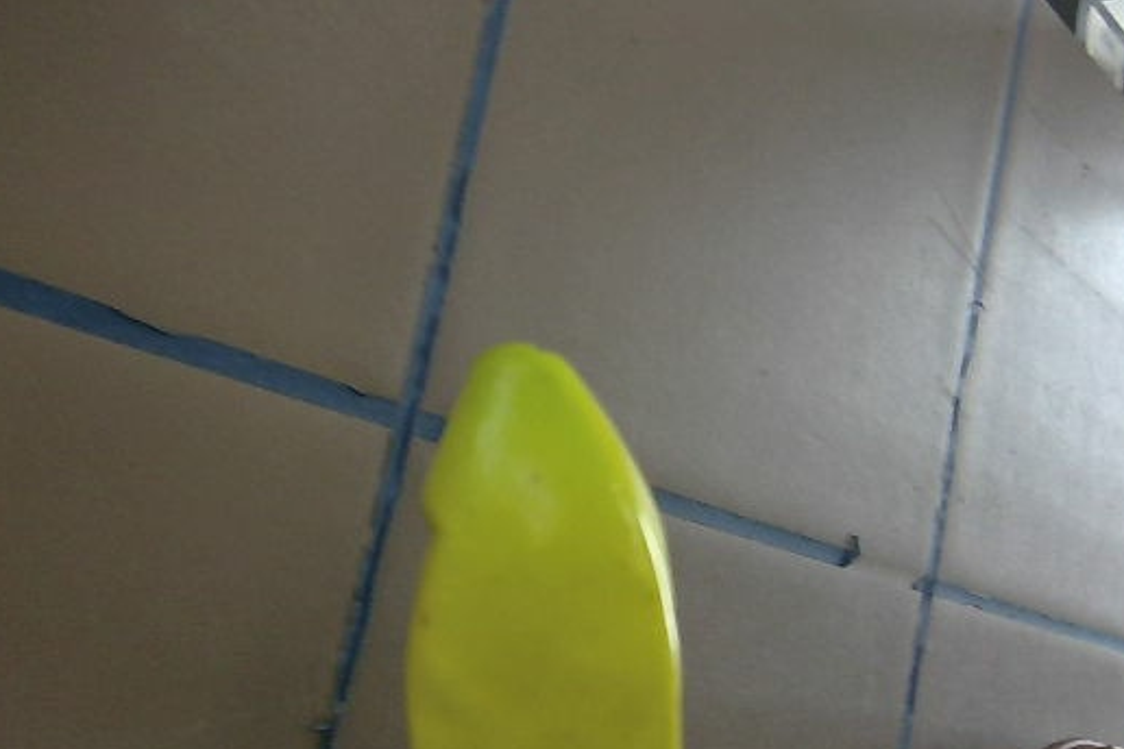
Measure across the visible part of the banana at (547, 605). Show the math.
Physical size ~ 4.0 cm
Edge pixels: (414, 605), (672, 605)
Size in pixels = 672 - 414 = 258 px
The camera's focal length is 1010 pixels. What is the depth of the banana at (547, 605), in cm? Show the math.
Distance from the camera = focal length * physical size / size in pixels = 1010 * 4.0 / 258 = 15.7 cm
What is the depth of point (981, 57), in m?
0.63
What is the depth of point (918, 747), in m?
0.61
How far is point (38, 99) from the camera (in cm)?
29.4
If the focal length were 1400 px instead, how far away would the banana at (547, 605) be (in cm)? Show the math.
Distance from the camera = focal length * physical size / size in pixels = 1400 * 4.0 / 258 = 21.7 cm
